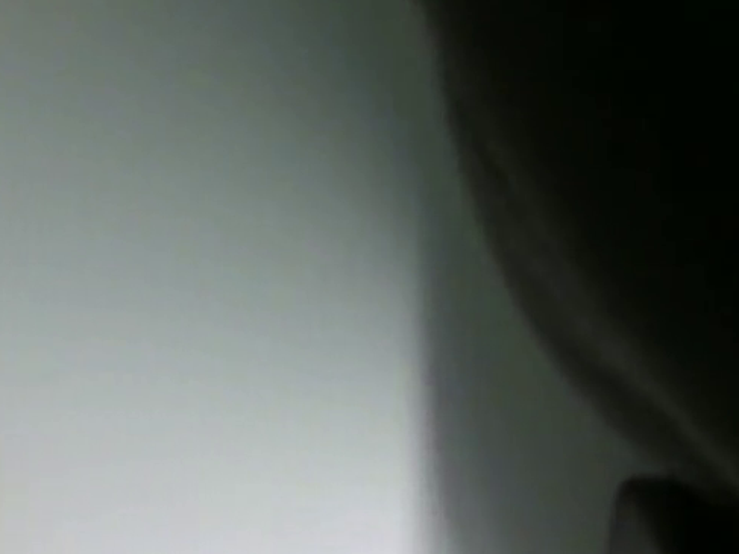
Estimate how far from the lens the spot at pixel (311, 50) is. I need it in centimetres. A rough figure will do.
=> Looks like 14 cm.
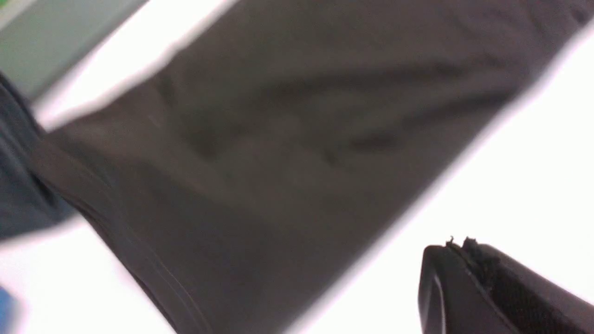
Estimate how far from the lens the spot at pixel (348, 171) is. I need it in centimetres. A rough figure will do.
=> Looks like 30 cm.
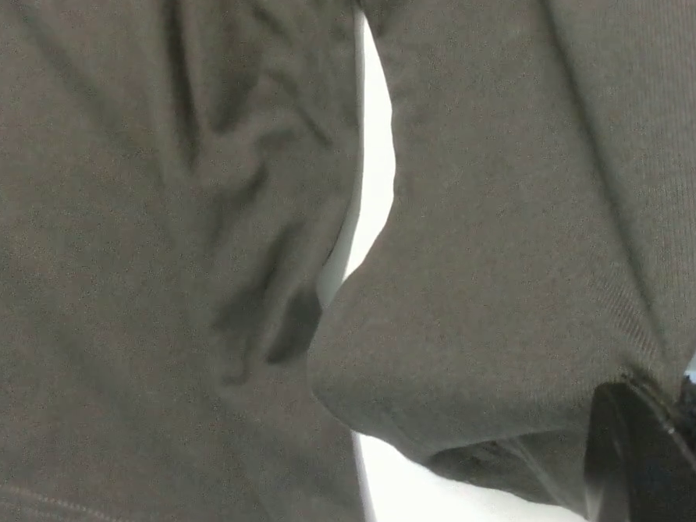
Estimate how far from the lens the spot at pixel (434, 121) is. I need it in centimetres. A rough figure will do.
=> Looks like 26 cm.
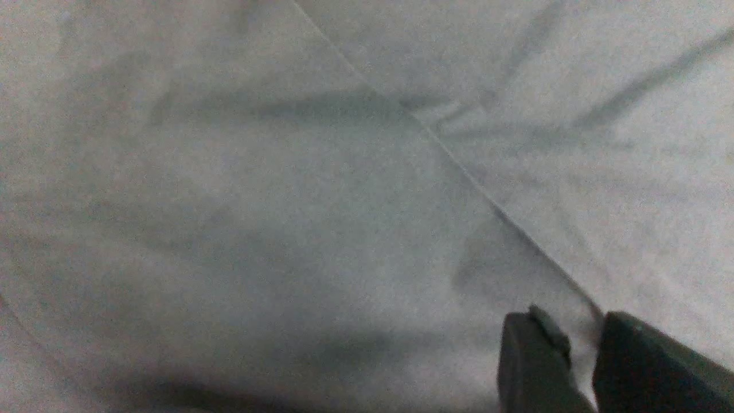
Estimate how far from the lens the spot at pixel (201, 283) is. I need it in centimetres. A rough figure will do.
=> Looks like 21 cm.
